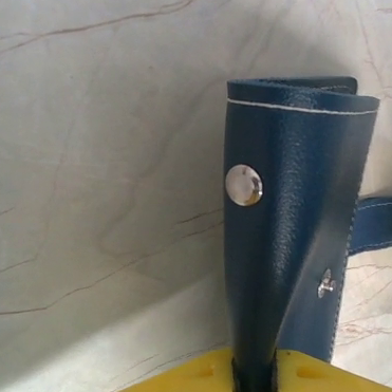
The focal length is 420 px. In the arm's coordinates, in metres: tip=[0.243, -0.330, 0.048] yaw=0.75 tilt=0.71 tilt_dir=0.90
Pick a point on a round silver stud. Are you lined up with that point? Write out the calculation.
Round silver stud: pixel (245, 185)
Spot straight below the gripper: (182, 313)
Offset right in the picture ≈ -0.007 m (measured parallel to the ground, though from here the point appears right of the landing spot)
Offset up in the picture ≈ 0.046 m
Picture right, in the arm's axes = (cos(yaw), sin(yaw)) = (cos(0.75), sin(0.75)) = (0.732, 0.682)
Picture up, in the arm's axes = (-sin(yaw), cos(yaw)) = (-0.682, 0.732)
Move = offset right * picture right + offset up * picture up = -0.007 * (0.732, 0.682) + 0.046 * (-0.682, 0.732) = (-0.036, 0.029) m
Target = tip + move = (0.243, -0.330) + (-0.036, 0.029) = (0.207, -0.301) m
Length of the move = sqrt((-0.036)^2 + 0.029^2) = 0.046 m
Lined up (within 0.02 m)? 0.046 >= 0.02, so no
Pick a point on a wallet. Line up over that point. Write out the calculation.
Wallet: pixel (291, 226)
Spot straight below the gripper: (182, 313)
Offset right in the picture ≈ -0.001 m
Offset up in the picture ≈ 0.038 m
Picture right, in the arm's axes = (cos(yaw), sin(yaw)) = (cos(0.75), sin(0.75)) = (0.732, 0.682)
Picture up, in the arm's axes = (-sin(yaw), cos(yaw)) = (-0.682, 0.732)
Move = offset right * picture right + offset up * picture up = -0.001 * (0.732, 0.682) + 0.038 * (-0.682, 0.732) = (-0.027, 0.027) m
Target = tip + move = (0.243, -0.330) + (-0.027, 0.027) = (0.216, -0.303) m
Length of the move = sqrt((-0.027)^2 + 0.027^2) = 0.038 m
Lined up already (within 0.02 m)? 0.038 >= 0.02, so no
